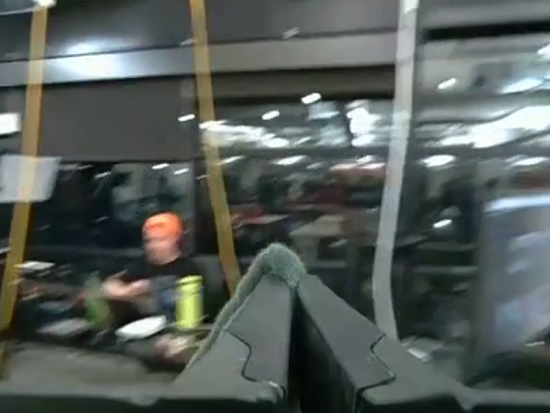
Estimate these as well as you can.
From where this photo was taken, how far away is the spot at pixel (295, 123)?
11.0 feet
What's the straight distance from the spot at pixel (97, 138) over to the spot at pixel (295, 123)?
5.1 feet
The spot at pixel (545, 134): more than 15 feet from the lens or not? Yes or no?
no
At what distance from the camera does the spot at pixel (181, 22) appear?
11.0 feet
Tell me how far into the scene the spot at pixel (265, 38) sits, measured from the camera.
10.7 feet
